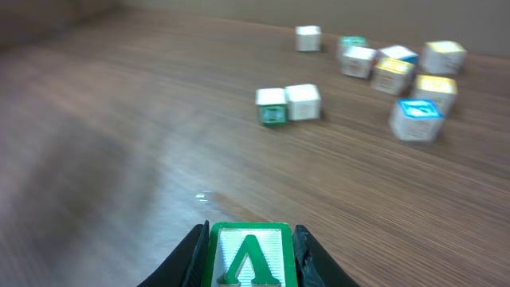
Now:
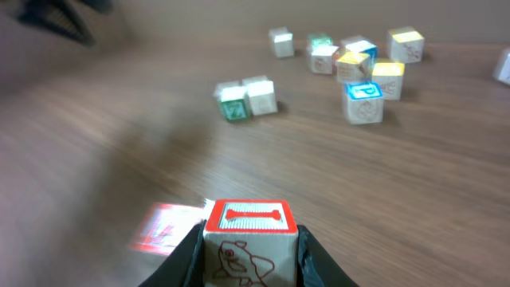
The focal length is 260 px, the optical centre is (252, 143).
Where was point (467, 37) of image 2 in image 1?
[498, 51]
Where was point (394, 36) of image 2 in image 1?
[431, 44]
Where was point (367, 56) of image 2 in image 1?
[412, 66]
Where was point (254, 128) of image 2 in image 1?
[296, 136]
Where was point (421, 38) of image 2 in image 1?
[461, 51]
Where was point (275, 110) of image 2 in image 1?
[316, 117]
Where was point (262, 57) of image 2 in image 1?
[283, 49]
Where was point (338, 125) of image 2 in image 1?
[387, 140]
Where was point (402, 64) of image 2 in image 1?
[452, 81]
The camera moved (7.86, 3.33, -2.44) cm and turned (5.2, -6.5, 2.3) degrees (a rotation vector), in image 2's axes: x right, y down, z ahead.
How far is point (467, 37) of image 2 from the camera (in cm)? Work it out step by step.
In image 1: (498, 51)
Lens distortion: small
Without the rotation = (498, 51) rotated by (-5.2, 6.5, -2.3) degrees = (547, 56)
Shift in x = 547 - 467 = 80 px
Pixels from centre = 547 - 252 = 295 px
Depth = (focal length · move right - pixels from centre · move ahead) / shift = (260 · 7.86 - 295 · (-2.44)) / 80 = (2043.6 - (-719.8)) / 80 = 2763.4 / 80 = 34.5 cm
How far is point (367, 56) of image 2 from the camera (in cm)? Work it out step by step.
In image 1: (412, 66)
Lens distortion: small
Without the rotation = (412, 66) rotated by (-5.2, 6.5, -2.3) degrees = (448, 79)
Shift in x = 448 - 367 = 81 px
Pixels from centre = 448 - 252 = 196 px
Depth = (focal length · move right - pixels from centre · move ahead) / shift = (260 · 7.86 - 196 · (-2.44)) / 81 = (2043.6 - (-478.24)) / 81 = 2521.84 / 81 = 31.1 cm
